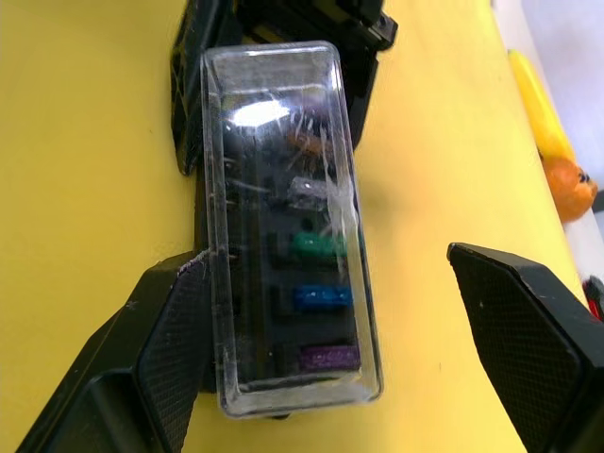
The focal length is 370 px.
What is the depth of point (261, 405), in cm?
9.5
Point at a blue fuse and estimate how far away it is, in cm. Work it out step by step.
Location: (309, 296)
Endpoints: (293, 297), (351, 297)
Size in pixels = 351 - 293 = 58 px
Physical size ≈ 1.7 cm
Distance from the camera = focal length * physical size / size in pixels = 370 * 1.7 / 58 = 10.8 cm
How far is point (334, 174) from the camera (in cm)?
11.9
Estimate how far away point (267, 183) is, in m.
0.113
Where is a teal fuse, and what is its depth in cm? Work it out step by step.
Location: (307, 244)
Endpoints: (292, 244), (344, 244)
Size in pixels = 344 - 292 = 52 px
Physical size ≈ 1.6 cm
Distance from the camera = focal length * physical size / size in pixels = 370 * 1.6 / 52 = 11.4 cm
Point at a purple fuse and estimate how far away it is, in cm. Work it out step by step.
Location: (315, 358)
Endpoints: (299, 359), (358, 357)
Size in pixels = sqrt((358 - 299)^2 + (359 - 357)^2) = 59 px
Physical size ≈ 1.7 cm
Distance from the camera = focal length * physical size / size in pixels = 370 * 1.7 / 59 = 10.7 cm
